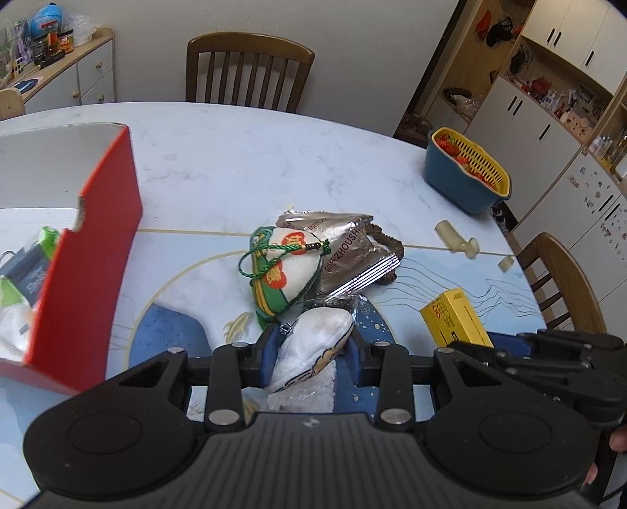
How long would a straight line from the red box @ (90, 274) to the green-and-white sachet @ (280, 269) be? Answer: 143 millimeters
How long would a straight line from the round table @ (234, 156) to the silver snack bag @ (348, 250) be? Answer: 229 millimeters
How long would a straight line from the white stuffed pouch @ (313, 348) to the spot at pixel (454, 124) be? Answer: 2866 millimeters
